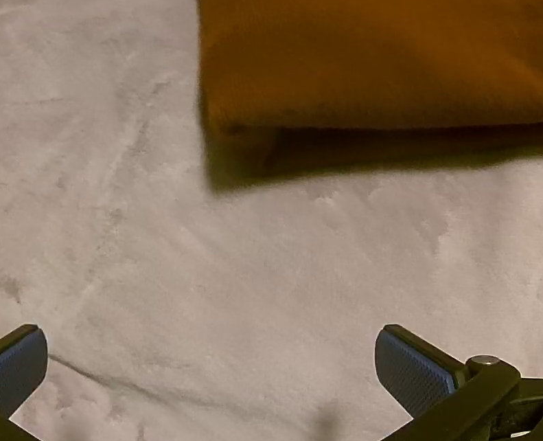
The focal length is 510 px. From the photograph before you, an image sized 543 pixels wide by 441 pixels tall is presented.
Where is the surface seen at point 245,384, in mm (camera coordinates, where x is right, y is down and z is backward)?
(-10, 71, -217)

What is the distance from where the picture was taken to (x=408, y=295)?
0.761ft

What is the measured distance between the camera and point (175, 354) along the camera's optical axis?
221 mm

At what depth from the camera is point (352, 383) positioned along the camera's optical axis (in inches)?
8.59

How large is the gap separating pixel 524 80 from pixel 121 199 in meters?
0.209

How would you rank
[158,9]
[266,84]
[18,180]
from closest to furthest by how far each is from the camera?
[266,84], [18,180], [158,9]

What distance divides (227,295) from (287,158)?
0.072 meters

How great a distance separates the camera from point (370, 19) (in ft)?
0.736

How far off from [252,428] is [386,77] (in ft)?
0.538

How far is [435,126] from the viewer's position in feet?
0.768

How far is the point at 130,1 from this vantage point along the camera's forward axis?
11.74 inches

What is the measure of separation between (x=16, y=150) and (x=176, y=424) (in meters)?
0.169

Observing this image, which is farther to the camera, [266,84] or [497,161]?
[497,161]

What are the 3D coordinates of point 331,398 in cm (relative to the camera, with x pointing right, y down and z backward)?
(2.7, 7.7, -21.6)

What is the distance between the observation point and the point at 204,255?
23.7 centimetres

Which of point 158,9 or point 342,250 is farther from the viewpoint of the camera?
point 158,9

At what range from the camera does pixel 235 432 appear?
212 millimetres

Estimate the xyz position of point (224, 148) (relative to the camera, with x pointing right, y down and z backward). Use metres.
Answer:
(-0.024, -0.036, -0.257)

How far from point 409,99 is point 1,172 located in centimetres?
21.3

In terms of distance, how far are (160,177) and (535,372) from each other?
21.0cm

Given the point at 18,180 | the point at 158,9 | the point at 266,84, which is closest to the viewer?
the point at 266,84

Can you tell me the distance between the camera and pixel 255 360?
0.221m
